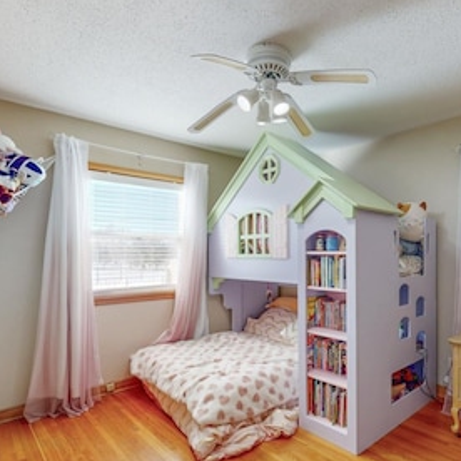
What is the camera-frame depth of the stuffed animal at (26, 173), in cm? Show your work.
Edge pixels: (7, 171), (46, 171)
Real size across the view ≈ 23.9 cm
Size in the image = 46 − 7 = 39 px
Focal length ≈ 360 px
Depth = focal length × real size / size in the image = 360 × 23.9 / 39 = 220.6 cm
